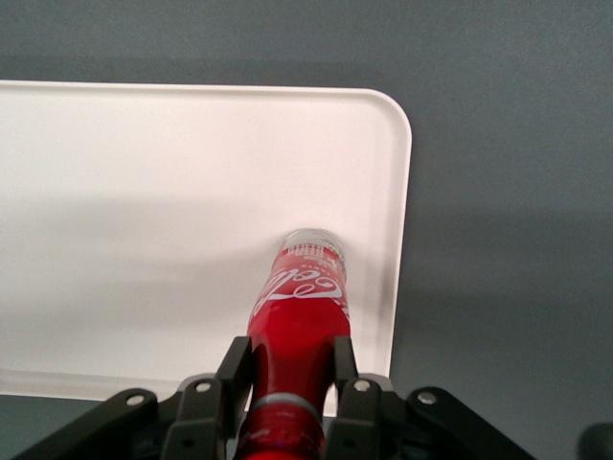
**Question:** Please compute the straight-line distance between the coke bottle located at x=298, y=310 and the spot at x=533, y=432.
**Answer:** about 30.5 centimeters

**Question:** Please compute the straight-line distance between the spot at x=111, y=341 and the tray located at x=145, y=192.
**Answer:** about 14.0 centimeters

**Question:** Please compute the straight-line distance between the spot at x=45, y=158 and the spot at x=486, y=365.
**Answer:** about 39.4 centimeters

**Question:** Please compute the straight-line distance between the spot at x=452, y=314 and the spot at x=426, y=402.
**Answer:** about 22.4 centimeters

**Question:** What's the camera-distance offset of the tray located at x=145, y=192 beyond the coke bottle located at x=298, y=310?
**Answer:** about 12.3 centimeters

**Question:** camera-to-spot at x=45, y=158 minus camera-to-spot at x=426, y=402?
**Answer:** about 18.3 centimeters

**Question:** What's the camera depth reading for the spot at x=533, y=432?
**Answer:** about 33.0 centimeters

